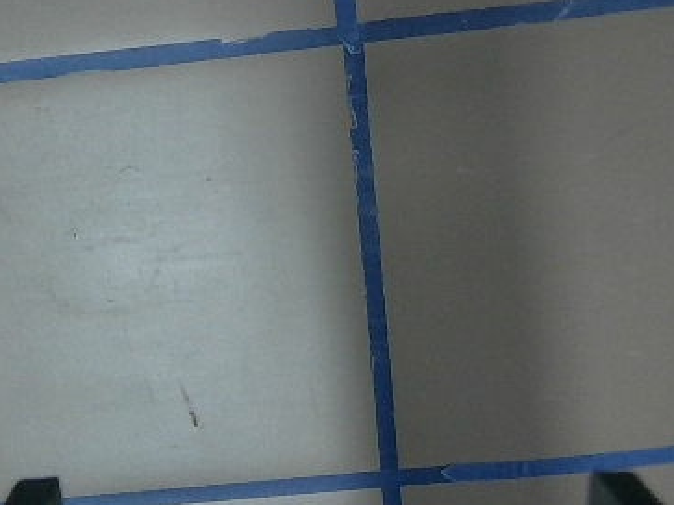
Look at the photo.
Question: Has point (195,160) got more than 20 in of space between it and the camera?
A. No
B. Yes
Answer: A

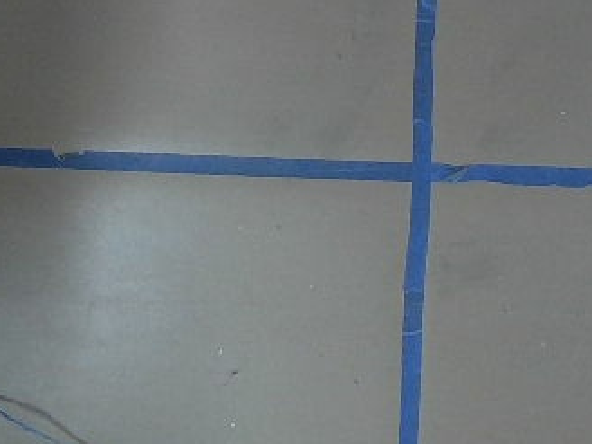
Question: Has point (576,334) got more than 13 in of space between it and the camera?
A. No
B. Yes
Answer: B

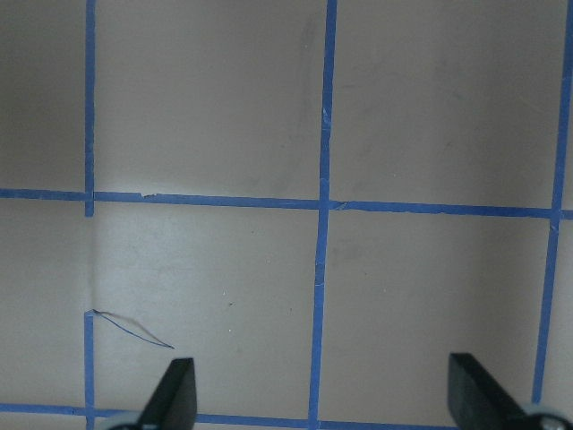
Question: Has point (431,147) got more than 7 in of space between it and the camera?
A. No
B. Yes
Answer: B

